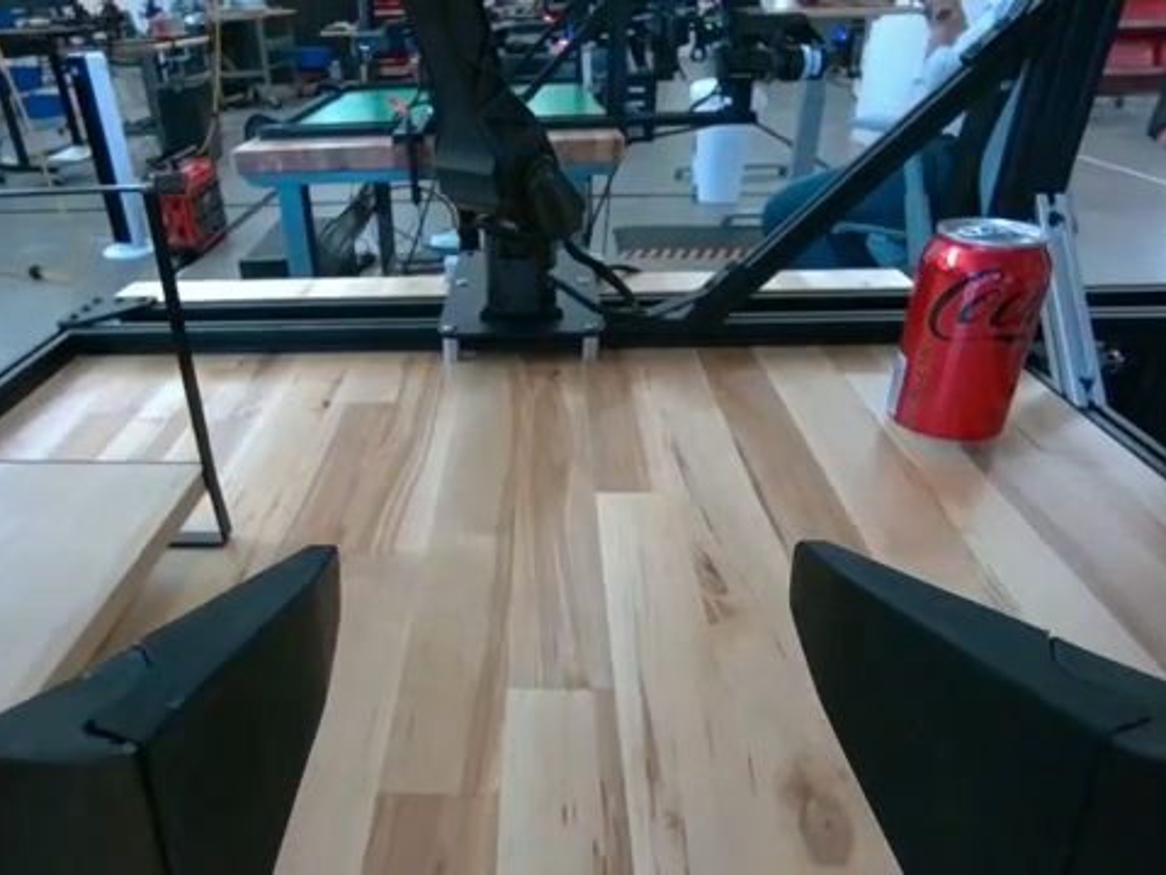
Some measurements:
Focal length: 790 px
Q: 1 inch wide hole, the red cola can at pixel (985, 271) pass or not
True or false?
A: false
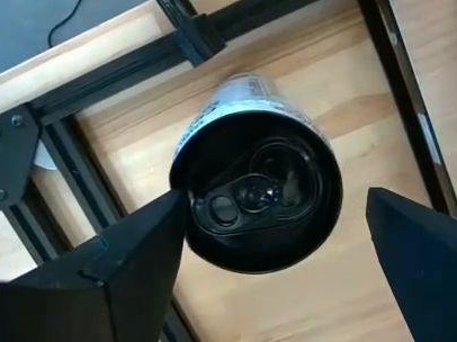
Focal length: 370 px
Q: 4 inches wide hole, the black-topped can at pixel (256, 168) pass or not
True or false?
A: true
